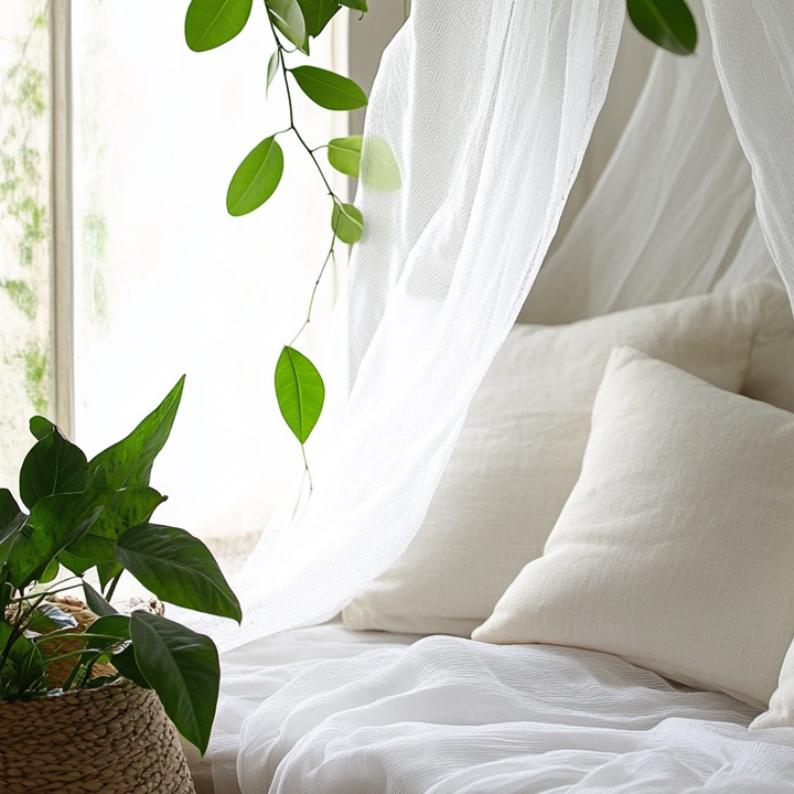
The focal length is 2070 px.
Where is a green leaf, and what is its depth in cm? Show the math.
Position in the image: (178, 672)
Endpoints: (139, 610), (207, 744)
Size in the image = sqrt((207 - 139)**2 + (744 - 610)**2) = 150 px
Actual size ~ 14.5 cm
Distance = focal length * actual size / size in the image = 2070 * 14.5 / 150 = 200.1 cm
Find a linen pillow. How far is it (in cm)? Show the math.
Position in the image: (538, 454)
Endpoints: (366, 626), (760, 282)
Size in the image = sqrt((760 - 366)**2 + (626 - 282)**2) = 523 px
Actual size ~ 69.3 cm
Distance = focal length * actual size / size in the image = 2070 * 69.3 / 523 = 274.3 cm
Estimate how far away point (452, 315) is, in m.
2.258
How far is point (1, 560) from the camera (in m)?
2.069
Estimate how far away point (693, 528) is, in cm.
250.7
